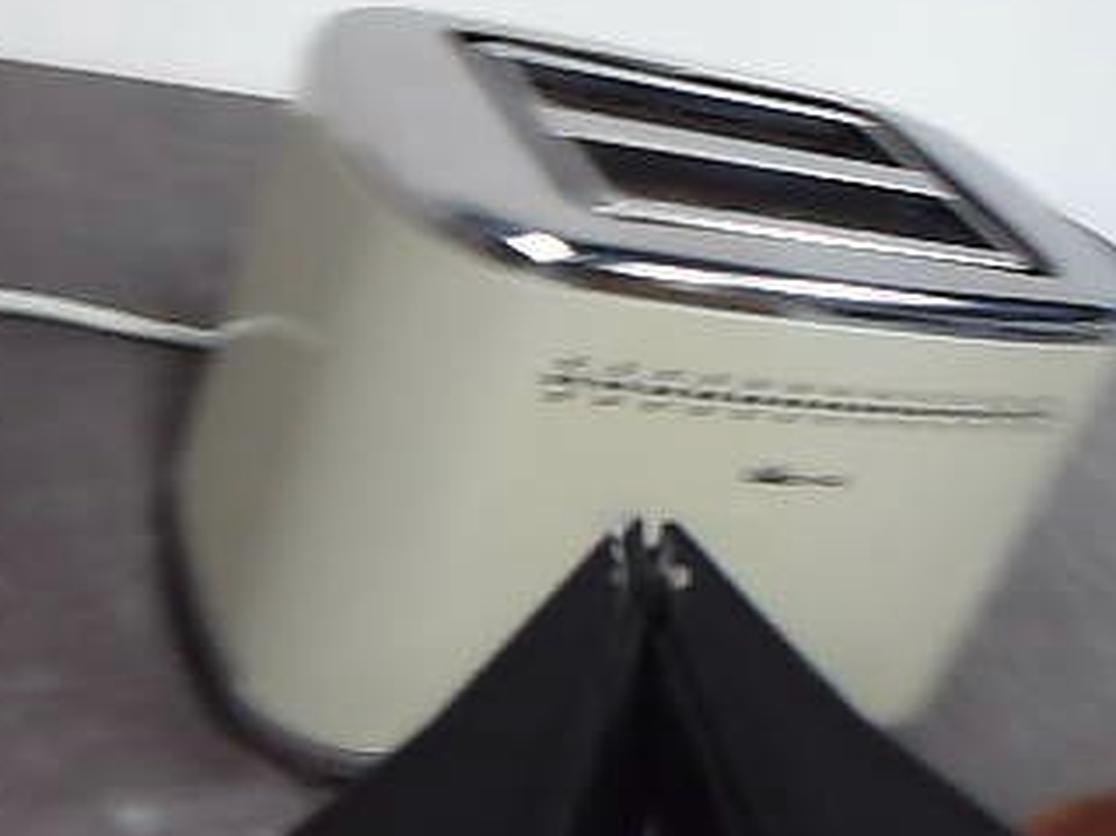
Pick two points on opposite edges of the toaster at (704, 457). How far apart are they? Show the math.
Actual size: about 24.4 cm
Edge pixels: (222, 350), (1024, 529)
Apparent size = sqrt((1024 - 222)^2 + (529 - 350)^2) = 822 px
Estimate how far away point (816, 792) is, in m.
0.09
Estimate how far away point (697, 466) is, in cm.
40.7
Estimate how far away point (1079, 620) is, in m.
0.66
